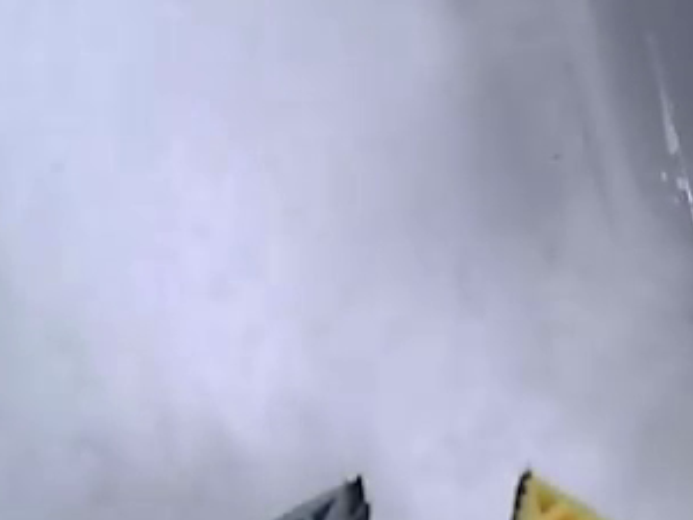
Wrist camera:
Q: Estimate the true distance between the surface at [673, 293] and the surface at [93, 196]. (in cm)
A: 12.6 cm
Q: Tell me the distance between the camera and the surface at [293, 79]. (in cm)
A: 23.1 cm
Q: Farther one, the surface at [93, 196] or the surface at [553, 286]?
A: the surface at [93, 196]
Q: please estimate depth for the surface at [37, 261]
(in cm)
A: 23.2 cm
